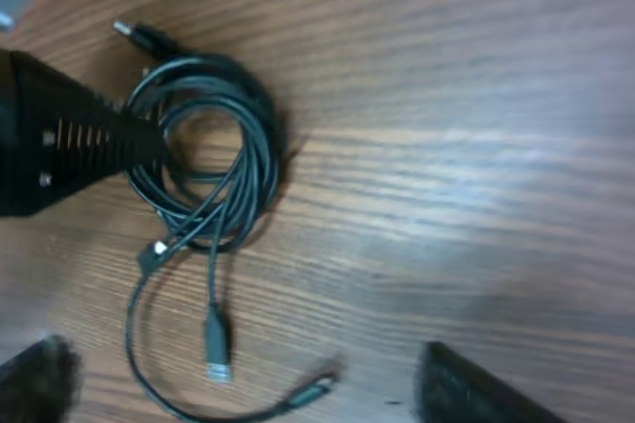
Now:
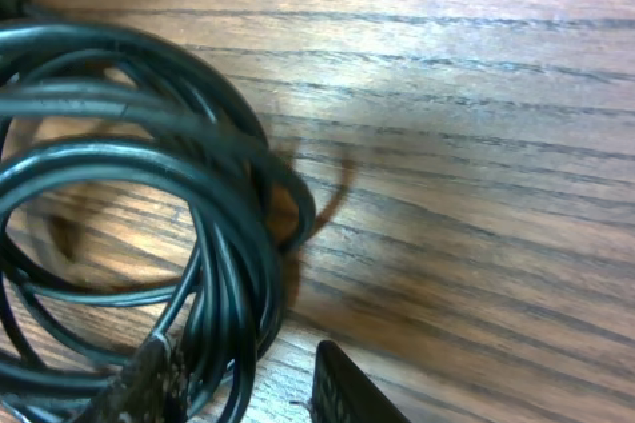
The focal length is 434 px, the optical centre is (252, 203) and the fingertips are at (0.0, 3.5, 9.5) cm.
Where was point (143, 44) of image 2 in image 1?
[232, 67]
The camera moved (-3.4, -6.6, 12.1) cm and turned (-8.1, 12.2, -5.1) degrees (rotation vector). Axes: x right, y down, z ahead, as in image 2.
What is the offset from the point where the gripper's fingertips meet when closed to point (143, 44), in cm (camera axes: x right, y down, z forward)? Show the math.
Match in image 1: (232, 67)
Lens distortion: too large to triangulate
Depth ≈ 8.9 cm
Right of the camera = (x - centre x) * depth / focal length = (143 - 252) * 8.9 / 434 = -2.2 cm
Down from the camera = (y - centre y) * depth / focal length = (44 - 203) * 8.9 / 434 = -3.3 cm
From the fingertips = (right, down, depth) - fingertips = (-2.2, -3.3, 8.9) - (0.0, 3.5, 9.5) = (-2.2, -6.8, -0.6) cm
Between the fingers? no
